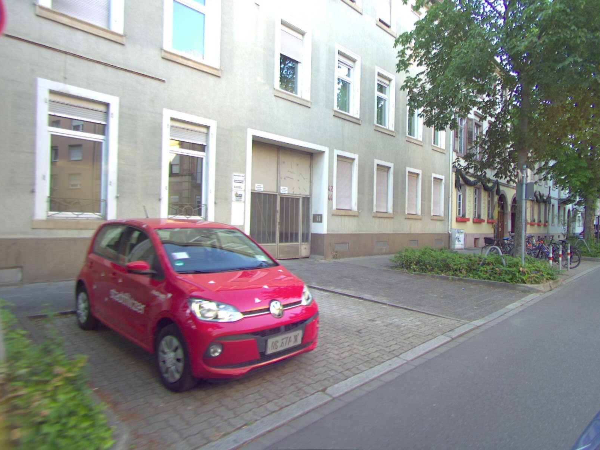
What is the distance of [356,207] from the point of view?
1423 centimetres

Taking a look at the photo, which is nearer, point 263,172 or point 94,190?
point 94,190

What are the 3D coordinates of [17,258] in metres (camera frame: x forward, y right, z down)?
(7.22, -5.26, 0.60)

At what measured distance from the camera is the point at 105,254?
4.78m

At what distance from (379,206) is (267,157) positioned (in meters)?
5.81

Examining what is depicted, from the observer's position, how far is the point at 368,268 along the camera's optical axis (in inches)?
441

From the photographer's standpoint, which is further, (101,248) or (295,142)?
(295,142)

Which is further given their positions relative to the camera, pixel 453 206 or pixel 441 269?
pixel 453 206

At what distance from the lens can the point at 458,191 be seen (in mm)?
20510

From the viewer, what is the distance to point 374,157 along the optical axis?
1491 cm

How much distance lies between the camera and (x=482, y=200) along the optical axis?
23.1 metres

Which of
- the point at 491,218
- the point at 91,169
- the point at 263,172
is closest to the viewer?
the point at 91,169

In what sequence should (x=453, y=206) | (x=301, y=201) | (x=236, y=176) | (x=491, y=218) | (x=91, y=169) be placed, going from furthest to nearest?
(x=491, y=218) → (x=453, y=206) → (x=301, y=201) → (x=236, y=176) → (x=91, y=169)

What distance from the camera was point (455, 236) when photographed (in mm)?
19757

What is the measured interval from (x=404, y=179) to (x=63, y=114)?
1285 cm

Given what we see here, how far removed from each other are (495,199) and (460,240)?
23.2ft

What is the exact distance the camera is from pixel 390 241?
51.6ft

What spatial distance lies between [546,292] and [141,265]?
879 cm

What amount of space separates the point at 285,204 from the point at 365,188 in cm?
321

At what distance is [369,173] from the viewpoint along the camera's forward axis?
1475 cm

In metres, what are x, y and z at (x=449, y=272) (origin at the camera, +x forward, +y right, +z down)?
(10.18, 4.17, 1.26)

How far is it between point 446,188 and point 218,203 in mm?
13762

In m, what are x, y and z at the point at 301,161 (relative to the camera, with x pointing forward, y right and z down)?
(13.04, 0.08, -2.14)
